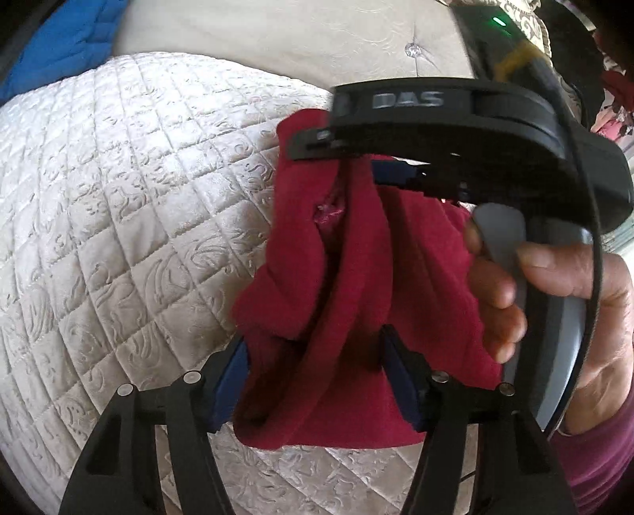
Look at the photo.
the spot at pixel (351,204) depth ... 5 in
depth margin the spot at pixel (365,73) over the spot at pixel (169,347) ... 6 in
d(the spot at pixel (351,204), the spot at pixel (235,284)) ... 3 in
